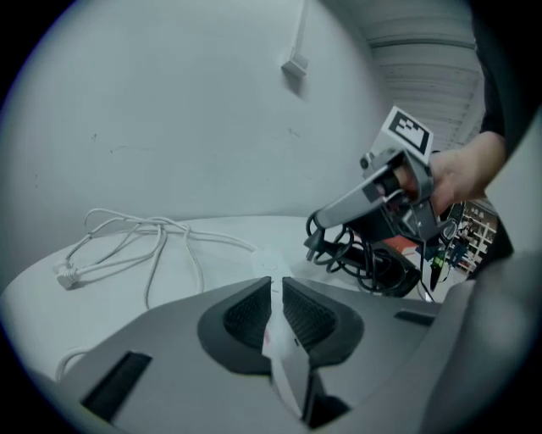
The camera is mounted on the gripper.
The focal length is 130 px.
Between the spot at pixel [371, 194] and the black plug at [318, 246], which is further from where the shot was taken?
The black plug at [318, 246]
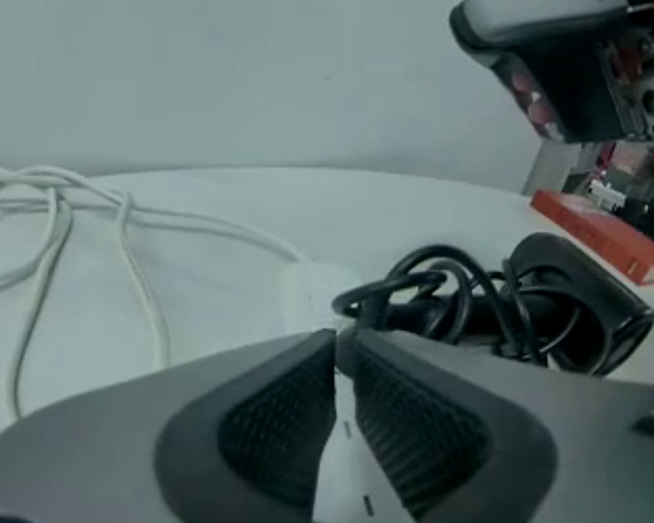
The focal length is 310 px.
Between the spot at pixel [548, 193] and the spot at pixel [82, 283], which is further from where the shot was taken?
The spot at pixel [548, 193]
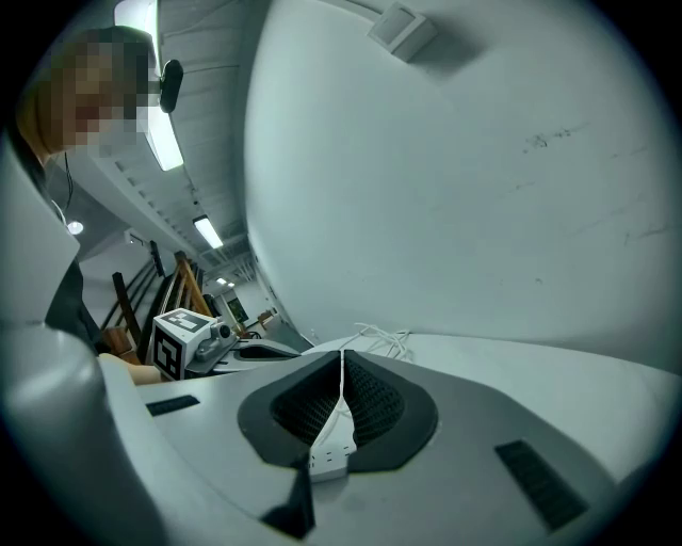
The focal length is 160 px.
Between the spot at pixel [318, 301] and the spot at pixel [228, 180], which is further from where the shot was taken?
The spot at pixel [228, 180]
